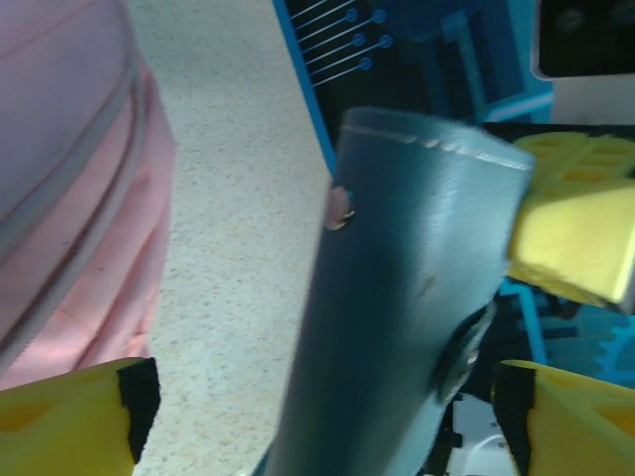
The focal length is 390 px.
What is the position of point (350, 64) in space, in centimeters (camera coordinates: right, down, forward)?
(5.3, -27.6, 61.4)

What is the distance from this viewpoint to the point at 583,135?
13.3 cm

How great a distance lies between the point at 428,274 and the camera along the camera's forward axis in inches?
3.01

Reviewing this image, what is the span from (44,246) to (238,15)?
0.44m

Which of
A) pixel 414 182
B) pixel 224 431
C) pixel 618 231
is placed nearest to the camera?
pixel 414 182

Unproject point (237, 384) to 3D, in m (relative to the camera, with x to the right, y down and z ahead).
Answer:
(-0.072, 0.133, 0.348)

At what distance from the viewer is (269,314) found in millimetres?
409

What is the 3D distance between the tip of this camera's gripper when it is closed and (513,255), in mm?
60

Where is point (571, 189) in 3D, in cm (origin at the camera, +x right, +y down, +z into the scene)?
(6.7, -1.3, 10.1)

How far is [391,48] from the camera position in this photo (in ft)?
1.92

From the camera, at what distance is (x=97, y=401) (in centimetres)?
7.2

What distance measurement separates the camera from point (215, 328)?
338mm

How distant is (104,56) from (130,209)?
63 millimetres

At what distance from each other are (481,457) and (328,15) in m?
0.62

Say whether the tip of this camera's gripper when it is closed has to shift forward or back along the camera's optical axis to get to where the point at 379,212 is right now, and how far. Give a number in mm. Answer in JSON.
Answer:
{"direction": "back", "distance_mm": 21}

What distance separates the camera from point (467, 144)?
0.232 ft

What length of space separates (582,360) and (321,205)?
1.542 ft

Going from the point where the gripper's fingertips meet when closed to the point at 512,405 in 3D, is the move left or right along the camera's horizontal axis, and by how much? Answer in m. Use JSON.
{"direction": "right", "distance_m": 0.042}

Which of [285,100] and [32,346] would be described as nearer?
[32,346]

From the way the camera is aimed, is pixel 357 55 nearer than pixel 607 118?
No

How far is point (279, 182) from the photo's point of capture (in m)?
0.48

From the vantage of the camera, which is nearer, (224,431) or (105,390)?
(105,390)

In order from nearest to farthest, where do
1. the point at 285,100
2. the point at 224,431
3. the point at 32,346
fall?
1. the point at 32,346
2. the point at 224,431
3. the point at 285,100

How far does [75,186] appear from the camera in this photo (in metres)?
0.14

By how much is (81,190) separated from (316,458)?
4.79 inches

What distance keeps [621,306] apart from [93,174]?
182mm

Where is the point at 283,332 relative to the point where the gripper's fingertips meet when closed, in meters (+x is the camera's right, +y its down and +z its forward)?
(-0.039, 0.070, 0.331)
